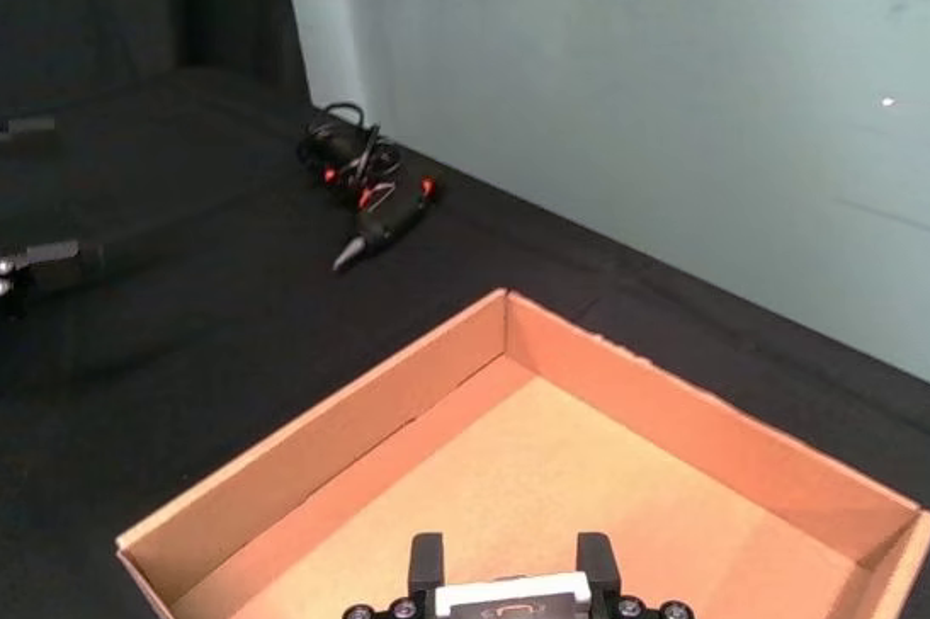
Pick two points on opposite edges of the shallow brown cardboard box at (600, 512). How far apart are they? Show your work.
Physical size ≈ 27.1 cm
Edges: (157, 512), (927, 512)
Size in the image = 927 − 157 = 770 px
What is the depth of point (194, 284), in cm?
40.9
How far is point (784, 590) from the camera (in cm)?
25.1
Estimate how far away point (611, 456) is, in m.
0.302
